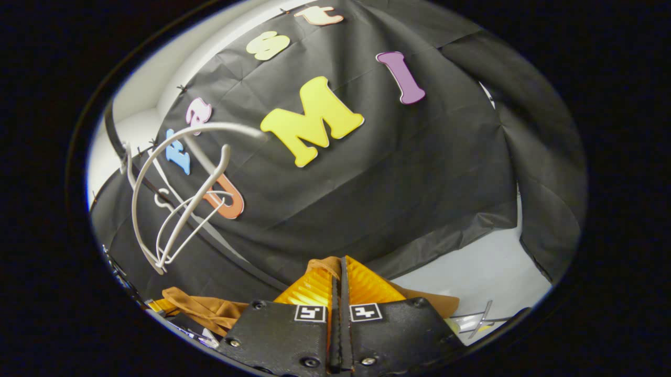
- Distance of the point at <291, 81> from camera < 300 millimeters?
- no
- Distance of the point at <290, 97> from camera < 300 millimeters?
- no
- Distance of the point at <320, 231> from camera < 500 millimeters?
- no
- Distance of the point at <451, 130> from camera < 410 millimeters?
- no
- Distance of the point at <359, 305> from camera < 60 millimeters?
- no
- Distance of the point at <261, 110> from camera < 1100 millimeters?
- yes
